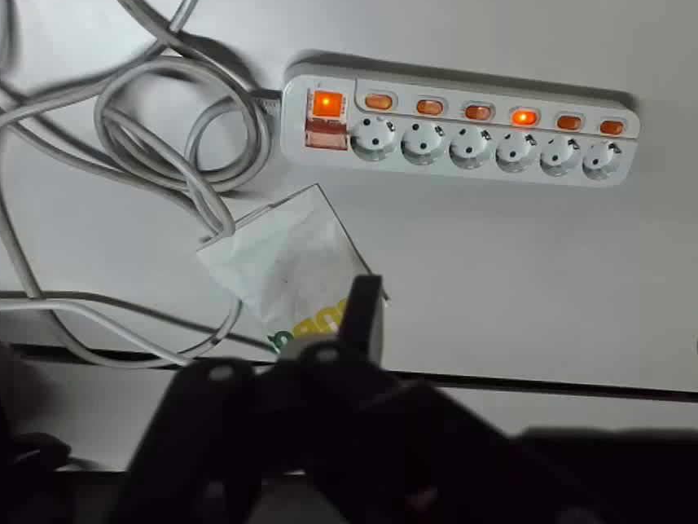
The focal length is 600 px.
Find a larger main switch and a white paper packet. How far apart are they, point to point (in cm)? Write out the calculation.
Larger main switch: at (328, 104), depth ≈ 47.3 cm
White paper packet: at (281, 263), depth ≈ 56.2 cm
Difference in the image plane ≈ 14.4 cm
Depth difference = 56.2 − 47.3 = 8.9 cm
Total distance = √(difference in the image plane² + depth difference²) = √(14.4² + 8.9²) = 16.9 cm
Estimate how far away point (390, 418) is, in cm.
9.0
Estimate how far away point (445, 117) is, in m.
0.497
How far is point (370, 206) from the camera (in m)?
0.562
